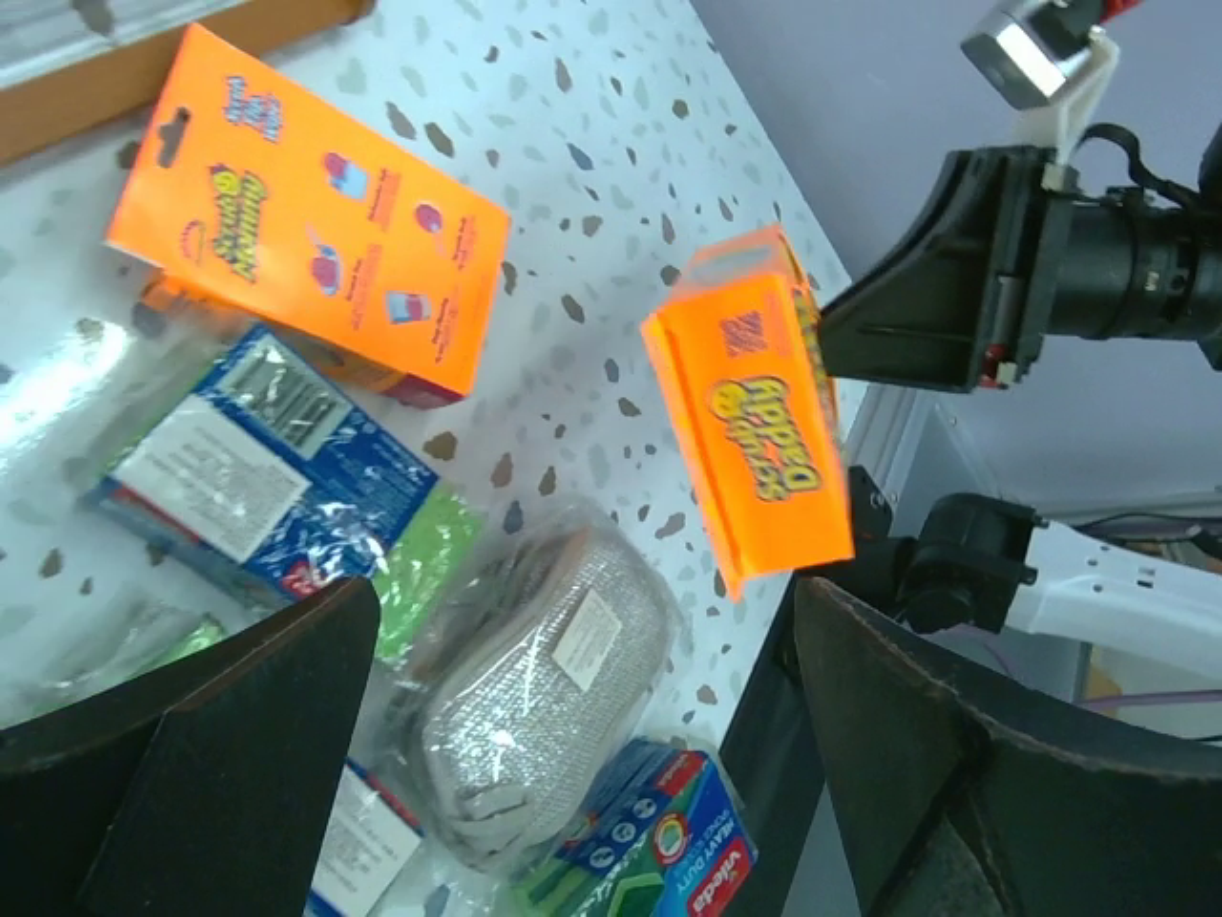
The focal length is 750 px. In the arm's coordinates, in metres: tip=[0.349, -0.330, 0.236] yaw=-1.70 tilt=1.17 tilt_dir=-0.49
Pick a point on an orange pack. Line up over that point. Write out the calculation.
Orange pack: at (270, 209)
Where the gripper would land: (260, 598)
Gap right in the picture ≈ -0.023 m
Gap up in the picture ≈ 0.152 m
Picture right, in the arm's axes = (cos(yaw), sin(yaw)) = (cos(-1.70), sin(-1.70)) = (-0.129, -0.992)
Picture up, in the arm's axes = (-sin(yaw), cos(yaw)) = (0.992, -0.129)
Move = gap right × picture right + gap up × picture up = -0.023 × (-0.129, -0.992) + 0.152 × (0.992, -0.129) = (0.154, 0.003) m
Goal = tip + move = (0.349, -0.330) + (0.154, 0.003) = (0.503, -0.327) m
Distance to move = √(0.154² + 0.003²) = 0.154 m
Lined up before moving (within 0.02 m)? 0.154 ≥ 0.02, so no
